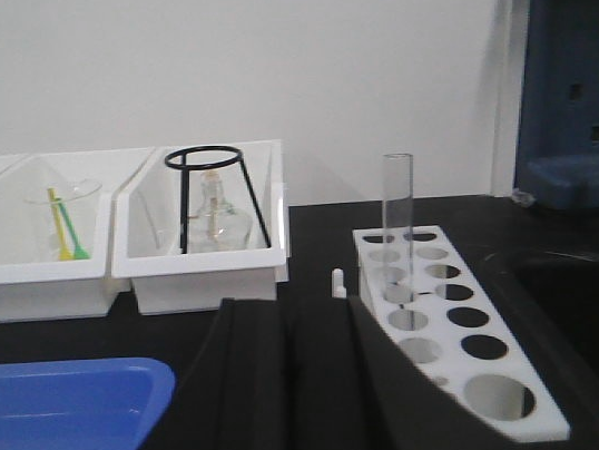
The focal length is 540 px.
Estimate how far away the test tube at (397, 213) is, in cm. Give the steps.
Real size ≈ 9.3 cm
Edge pixels: (397, 154), (397, 302)
Size in the image = 302 − 154 = 148 px
Distance from the camera = focal length × real size / size in the image = 540 × 9.3 / 148 = 33.9 cm
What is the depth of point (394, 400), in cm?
7.6
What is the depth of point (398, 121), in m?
0.741
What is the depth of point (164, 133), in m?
0.750
